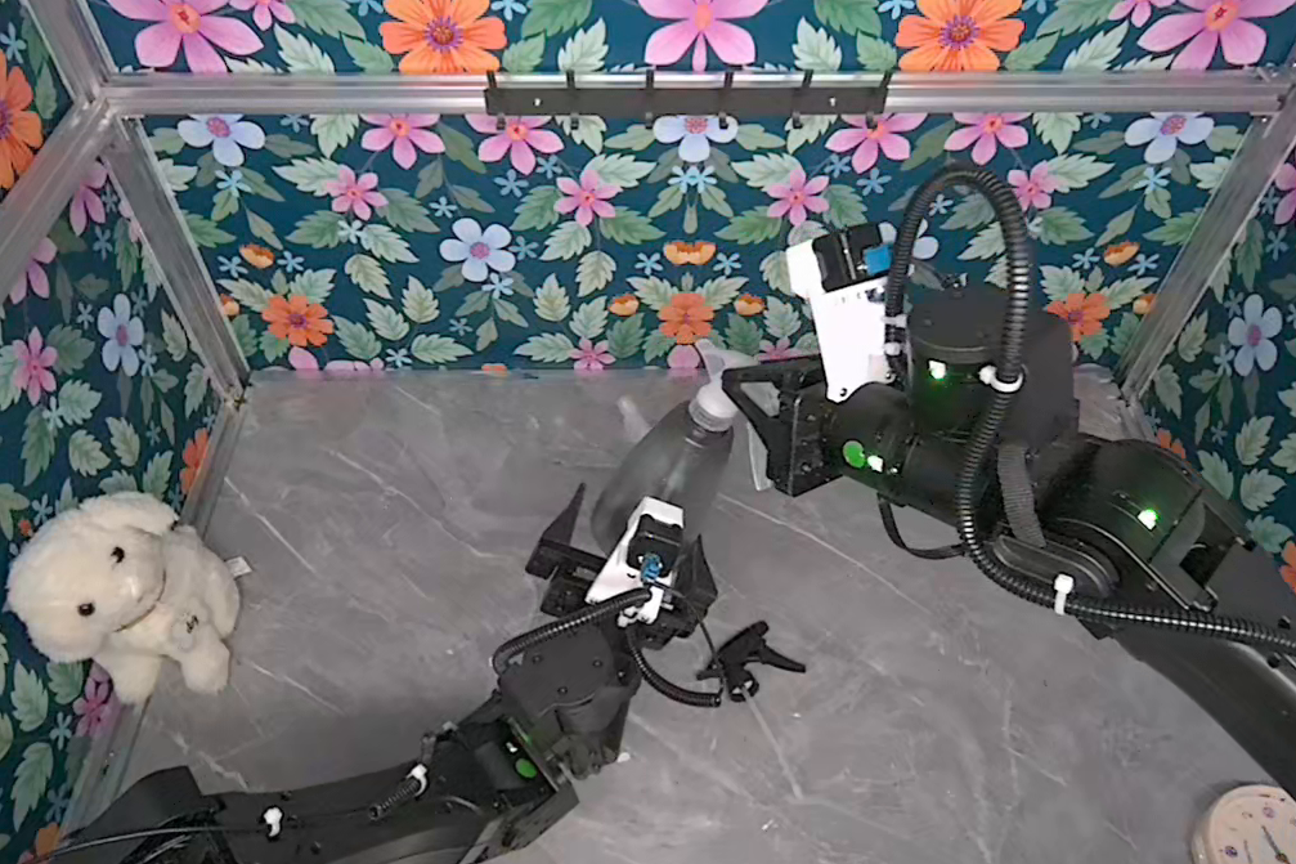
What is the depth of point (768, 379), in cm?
57.1
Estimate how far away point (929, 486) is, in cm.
48.3
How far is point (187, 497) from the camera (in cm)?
116.5
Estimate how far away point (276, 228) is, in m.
1.09
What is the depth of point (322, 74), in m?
0.95
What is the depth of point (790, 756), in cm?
91.0
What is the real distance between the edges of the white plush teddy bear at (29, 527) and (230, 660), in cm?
22.4
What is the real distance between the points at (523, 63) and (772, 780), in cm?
74.3
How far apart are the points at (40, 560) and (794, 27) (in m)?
0.85
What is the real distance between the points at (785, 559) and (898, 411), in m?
0.57
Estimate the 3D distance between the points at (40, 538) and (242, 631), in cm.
22.4
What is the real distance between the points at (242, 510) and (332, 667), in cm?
25.8
